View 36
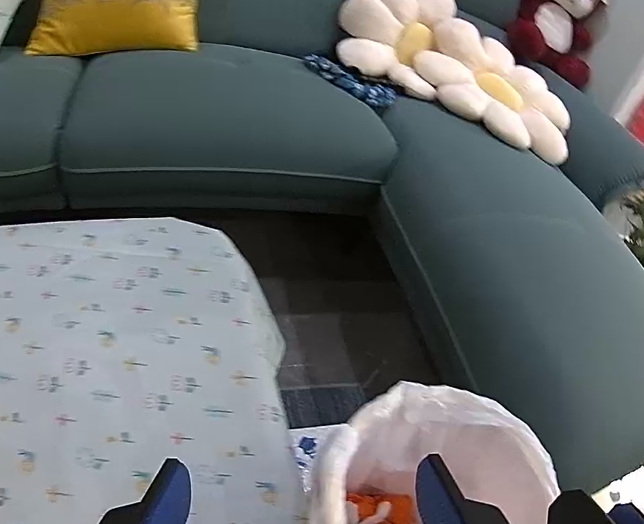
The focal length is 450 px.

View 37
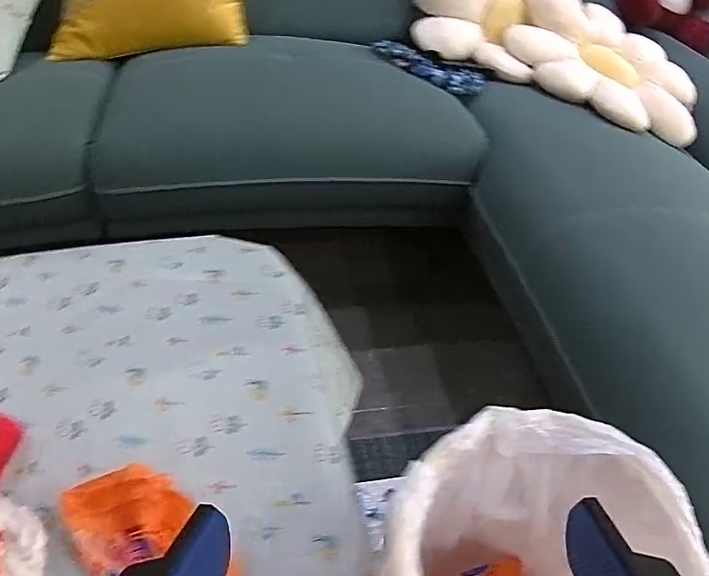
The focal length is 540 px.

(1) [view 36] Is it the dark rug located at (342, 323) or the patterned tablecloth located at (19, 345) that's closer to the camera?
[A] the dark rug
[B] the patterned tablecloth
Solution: [B] the patterned tablecloth
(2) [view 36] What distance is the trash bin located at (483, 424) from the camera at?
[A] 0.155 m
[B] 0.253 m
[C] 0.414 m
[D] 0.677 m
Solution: [C] 0.414 m
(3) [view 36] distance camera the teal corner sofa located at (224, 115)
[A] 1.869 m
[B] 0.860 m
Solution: [B] 0.860 m
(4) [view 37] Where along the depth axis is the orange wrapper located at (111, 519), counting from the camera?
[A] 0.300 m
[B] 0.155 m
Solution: [A] 0.300 m
